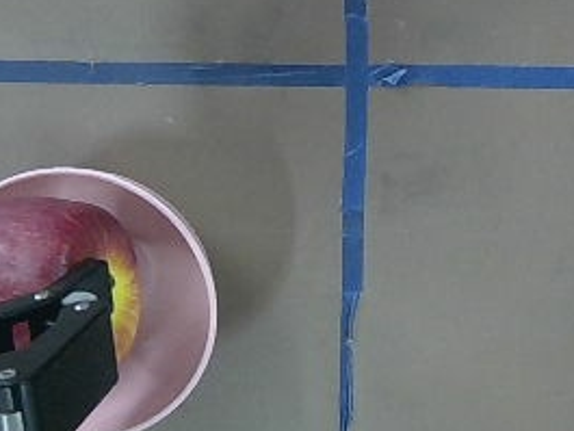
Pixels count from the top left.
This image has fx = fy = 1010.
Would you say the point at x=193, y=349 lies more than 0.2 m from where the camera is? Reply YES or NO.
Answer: YES
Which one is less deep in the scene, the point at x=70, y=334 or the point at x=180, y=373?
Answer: The point at x=70, y=334
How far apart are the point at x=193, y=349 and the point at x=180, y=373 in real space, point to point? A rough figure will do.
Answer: 0.01 m
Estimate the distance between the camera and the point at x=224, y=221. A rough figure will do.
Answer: 0.47 m
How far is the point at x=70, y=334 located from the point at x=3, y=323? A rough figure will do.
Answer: 0.02 m
